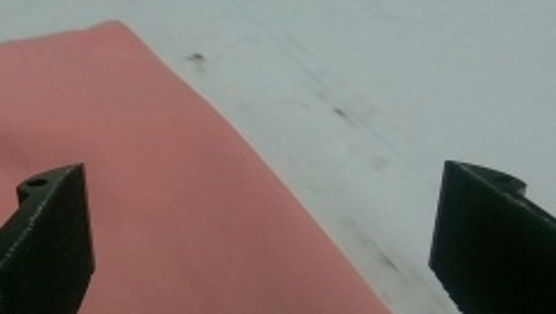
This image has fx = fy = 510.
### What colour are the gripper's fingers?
Black

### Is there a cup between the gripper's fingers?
No, there is no cup between the gripper's fingers.

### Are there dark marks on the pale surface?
Yes, there are a few dark marks on the pale surface.

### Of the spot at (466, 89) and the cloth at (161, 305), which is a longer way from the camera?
spot at (466, 89)

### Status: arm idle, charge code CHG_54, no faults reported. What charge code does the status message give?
CHG_54

